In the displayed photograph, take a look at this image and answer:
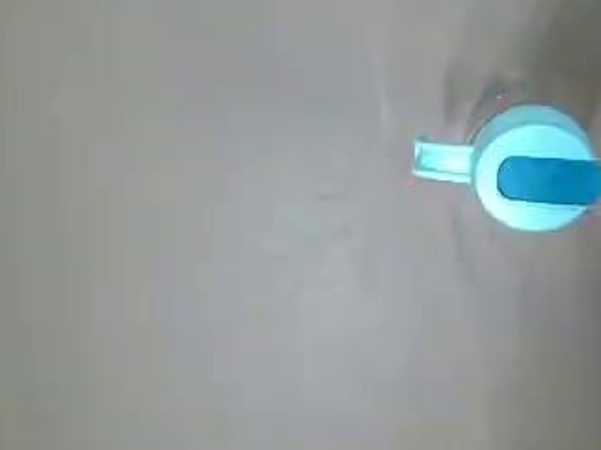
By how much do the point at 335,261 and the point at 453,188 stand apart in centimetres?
11.0

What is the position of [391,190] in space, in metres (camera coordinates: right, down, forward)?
(0.072, -0.026, 0.563)

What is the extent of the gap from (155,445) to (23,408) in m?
0.127

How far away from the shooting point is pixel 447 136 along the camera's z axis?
0.545 m

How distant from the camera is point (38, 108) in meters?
0.618

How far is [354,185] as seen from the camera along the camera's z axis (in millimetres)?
569

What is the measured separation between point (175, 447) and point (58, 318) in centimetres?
15.2

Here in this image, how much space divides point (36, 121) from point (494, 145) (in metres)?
0.408

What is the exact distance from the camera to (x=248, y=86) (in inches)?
22.61

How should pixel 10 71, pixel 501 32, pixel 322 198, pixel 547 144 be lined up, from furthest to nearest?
1. pixel 10 71
2. pixel 322 198
3. pixel 501 32
4. pixel 547 144

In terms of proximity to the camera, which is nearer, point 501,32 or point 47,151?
point 501,32

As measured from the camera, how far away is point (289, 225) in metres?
0.588

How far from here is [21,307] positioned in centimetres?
66.0

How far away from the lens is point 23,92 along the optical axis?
0.618 m

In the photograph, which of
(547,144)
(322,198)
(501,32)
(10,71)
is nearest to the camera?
(547,144)

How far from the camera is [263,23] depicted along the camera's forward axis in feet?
1.845

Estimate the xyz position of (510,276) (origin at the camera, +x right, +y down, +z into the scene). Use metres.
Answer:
(0.165, 0.040, 0.552)

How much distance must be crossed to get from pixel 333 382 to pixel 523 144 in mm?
322

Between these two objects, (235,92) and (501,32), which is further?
(235,92)

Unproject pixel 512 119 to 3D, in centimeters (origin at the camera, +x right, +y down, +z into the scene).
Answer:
(10.8, -5.3, 36.2)

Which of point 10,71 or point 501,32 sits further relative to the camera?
point 10,71

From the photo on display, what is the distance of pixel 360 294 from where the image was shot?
585 millimetres

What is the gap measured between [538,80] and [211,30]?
0.247 meters
